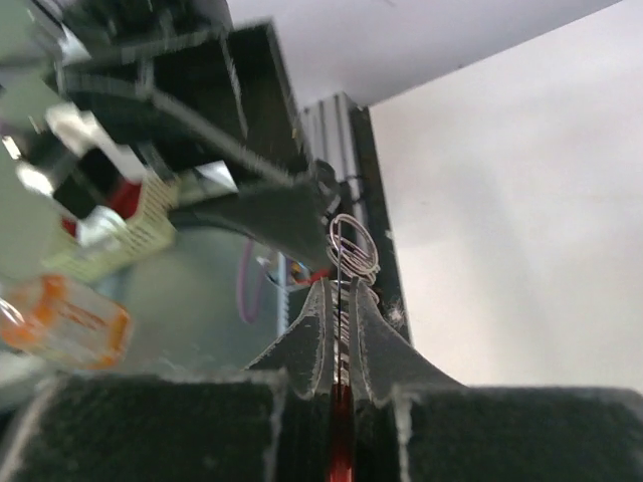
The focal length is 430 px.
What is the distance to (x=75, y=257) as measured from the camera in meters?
0.732

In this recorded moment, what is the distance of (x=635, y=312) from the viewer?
0.379m

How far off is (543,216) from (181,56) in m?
0.417

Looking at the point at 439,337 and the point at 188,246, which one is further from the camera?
the point at 188,246

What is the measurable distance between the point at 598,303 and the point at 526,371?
3.73 inches

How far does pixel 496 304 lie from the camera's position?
44.4 centimetres

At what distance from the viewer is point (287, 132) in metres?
0.187

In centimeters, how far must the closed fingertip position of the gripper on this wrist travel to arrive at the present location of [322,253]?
12.1

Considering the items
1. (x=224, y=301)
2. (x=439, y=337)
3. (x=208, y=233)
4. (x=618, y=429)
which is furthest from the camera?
(x=208, y=233)

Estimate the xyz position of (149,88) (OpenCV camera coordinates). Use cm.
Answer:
(-7.4, -6.5, 19.0)

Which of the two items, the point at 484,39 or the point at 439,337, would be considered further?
the point at 484,39

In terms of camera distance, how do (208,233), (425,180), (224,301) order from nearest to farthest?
(425,180), (224,301), (208,233)

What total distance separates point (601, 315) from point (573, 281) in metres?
0.042

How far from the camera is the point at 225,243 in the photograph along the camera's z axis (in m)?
0.687

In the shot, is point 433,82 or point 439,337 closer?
point 439,337

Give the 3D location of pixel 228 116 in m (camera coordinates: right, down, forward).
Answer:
(-0.040, -0.054, 0.193)

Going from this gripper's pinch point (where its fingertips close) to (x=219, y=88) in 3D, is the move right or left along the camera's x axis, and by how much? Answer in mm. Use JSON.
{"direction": "left", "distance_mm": 53}

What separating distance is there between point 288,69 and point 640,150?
0.517 meters

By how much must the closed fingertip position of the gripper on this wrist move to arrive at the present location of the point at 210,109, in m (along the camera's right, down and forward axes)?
(-0.056, -0.075, 0.046)

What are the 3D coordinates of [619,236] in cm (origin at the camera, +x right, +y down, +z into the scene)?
(30.3, -0.5, 41.9)

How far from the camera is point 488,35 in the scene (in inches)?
26.47

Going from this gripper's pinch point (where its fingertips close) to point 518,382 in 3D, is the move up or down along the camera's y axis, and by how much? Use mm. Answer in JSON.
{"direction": "down", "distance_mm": 117}

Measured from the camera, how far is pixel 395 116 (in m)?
0.667

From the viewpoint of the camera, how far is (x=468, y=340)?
1.442 ft

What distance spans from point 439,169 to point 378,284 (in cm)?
18.0

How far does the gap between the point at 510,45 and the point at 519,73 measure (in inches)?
5.02

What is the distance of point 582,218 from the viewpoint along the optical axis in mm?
447
